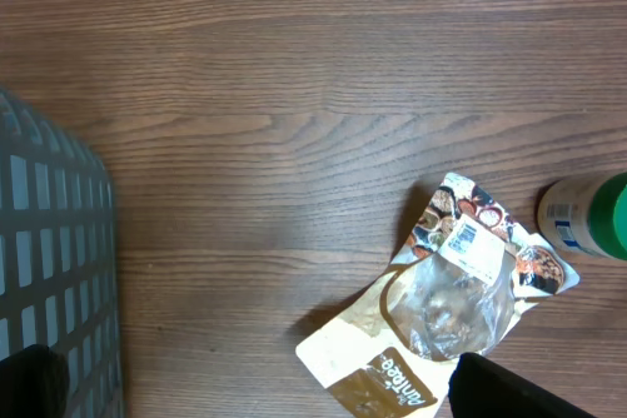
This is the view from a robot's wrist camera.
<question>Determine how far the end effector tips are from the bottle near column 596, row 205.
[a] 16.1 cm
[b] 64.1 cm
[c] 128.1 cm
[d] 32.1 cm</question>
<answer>d</answer>
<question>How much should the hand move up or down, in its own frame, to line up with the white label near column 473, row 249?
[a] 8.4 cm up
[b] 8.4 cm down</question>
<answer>b</answer>
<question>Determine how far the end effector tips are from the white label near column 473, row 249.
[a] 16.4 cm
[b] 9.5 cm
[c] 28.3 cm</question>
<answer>c</answer>
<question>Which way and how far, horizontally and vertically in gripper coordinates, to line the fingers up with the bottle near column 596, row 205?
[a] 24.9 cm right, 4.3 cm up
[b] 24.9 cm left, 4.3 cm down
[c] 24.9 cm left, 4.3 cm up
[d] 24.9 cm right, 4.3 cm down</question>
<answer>d</answer>
